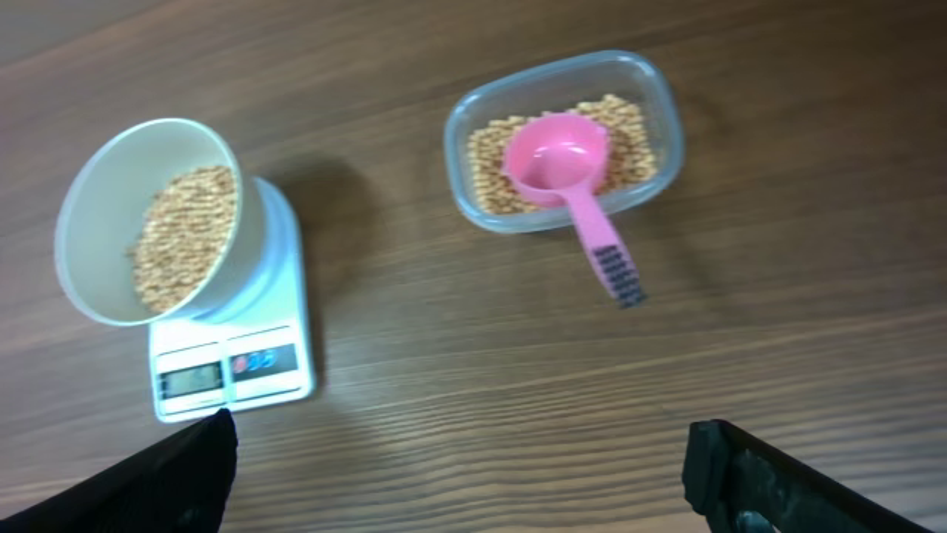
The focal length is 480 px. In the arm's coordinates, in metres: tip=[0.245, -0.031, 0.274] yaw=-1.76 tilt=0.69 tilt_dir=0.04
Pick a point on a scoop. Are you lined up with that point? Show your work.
Scoop: at (557, 150)
Going straight down, the gripper lands at: (539, 398)
Gap right in the image ≈ 0.020 m
Gap up in the image ≈ 0.188 m
Image right, in the arm's axes = (cos(yaw), sin(yaw)) = (cos(-1.76), sin(-1.76)) = (-0.188, -0.982)
Image up, in the arm's axes = (-sin(yaw), cos(yaw)) = (0.982, -0.188)
Move = gap right × image right + gap up × image up = 0.020 × (-0.188, -0.982) + 0.188 × (0.982, -0.188) = (0.181, -0.055) m
Target = tip + move = (0.245, -0.031) + (0.181, -0.055) = (0.426, -0.086) m
Length of the move = √(0.181² + (-0.055)²) = 0.189 m
Lined up (within 0.02 m)? 0.189 ≥ 0.02, so no
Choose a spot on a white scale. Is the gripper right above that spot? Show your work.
White scale: at (228, 356)
Going straight down, the gripper lands at: (539, 398)
Gap right in the image ≈ -0.267 m
Gap up in the image ≈ 0.032 m
Image right, in the arm's axes = (cos(yaw), sin(yaw)) = (cos(-1.76), sin(-1.76)) = (-0.188, -0.982)
Image up, in the arm's axes = (-sin(yaw), cos(yaw)) = (0.982, -0.188)
Move = gap right × image right + gap up × image up = -0.267 × (-0.188, -0.982) + 0.032 × (0.982, -0.188) = (0.082, 0.256) m
Target = tip + move = (0.245, -0.031) + (0.082, 0.256) = (0.327, 0.225) m
Length of the move = √(0.082² + 0.256²) = 0.269 m
Lined up (within 0.02 m)? 0.269 ≥ 0.02, so no
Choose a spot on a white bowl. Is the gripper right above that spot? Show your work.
White bowl: at (166, 147)
Going straight down, the gripper lands at: (539, 398)
Gap right in the image ≈ -0.307 m
Gap up in the image ≈ 0.204 m
Image right, in the arm's axes = (cos(yaw), sin(yaw)) = (cos(-1.76), sin(-1.76)) = (-0.188, -0.982)
Image up, in the arm's axes = (-sin(yaw), cos(yaw)) = (0.982, -0.188)
Move = gap right × image right + gap up × image up = -0.307 × (-0.188, -0.982) + 0.204 × (0.982, -0.188) = (0.258, 0.263) m
Target = tip + move = (0.245, -0.031) + (0.258, 0.263) = (0.503, 0.232) m
Length of the move = √(0.258² + 0.263²) = 0.368 m
Lined up (within 0.02 m)? 0.368 ≥ 0.02, so no
